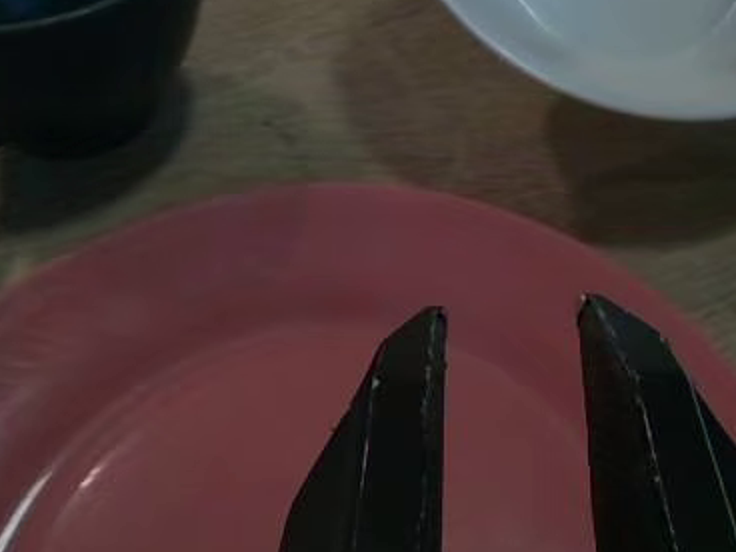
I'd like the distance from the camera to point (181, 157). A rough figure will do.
It's about 26 centimeters away.

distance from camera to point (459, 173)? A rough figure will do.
Approximately 25 centimeters.

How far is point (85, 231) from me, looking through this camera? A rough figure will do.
The camera is 24 centimeters from point (85, 231).

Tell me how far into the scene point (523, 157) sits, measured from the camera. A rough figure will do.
Close to 26 centimeters.

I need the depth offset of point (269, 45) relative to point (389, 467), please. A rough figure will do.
About 21 centimeters further away.

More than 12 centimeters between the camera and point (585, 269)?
yes

